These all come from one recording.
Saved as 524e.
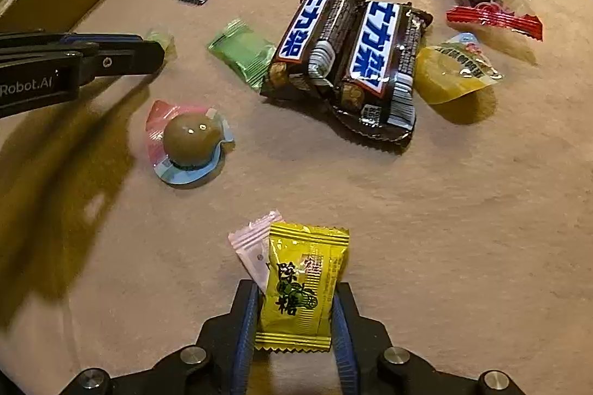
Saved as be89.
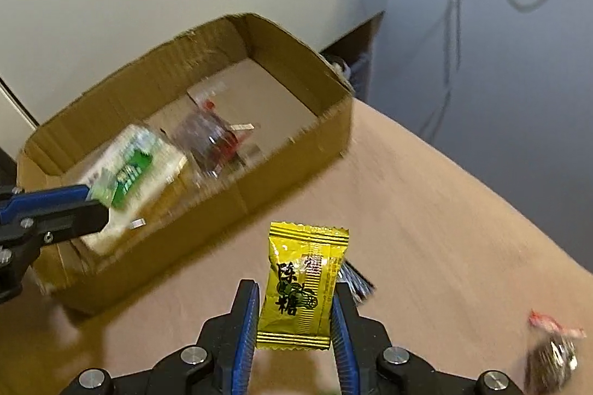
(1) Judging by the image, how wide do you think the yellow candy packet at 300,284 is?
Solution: approx. 0.023 meters
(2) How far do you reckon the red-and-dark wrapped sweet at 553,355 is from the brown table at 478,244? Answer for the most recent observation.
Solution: approx. 0.102 meters
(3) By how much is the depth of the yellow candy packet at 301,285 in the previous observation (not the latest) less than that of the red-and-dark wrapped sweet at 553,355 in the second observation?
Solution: 0.044 meters
